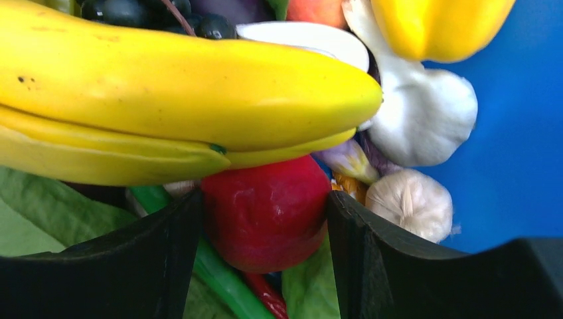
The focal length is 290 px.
am i right that the yellow banana seen at (179, 94) is further from camera than the point at (458, 214)
Write 1 for yes and 0 for no.
0
At which pixel can you see a yellow pepper, and how far away, in inches?
(438, 26), 5 inches
Do you have the round red food in sight? Write 1 for yes and 0 for no.
1
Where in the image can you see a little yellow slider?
Not in the image
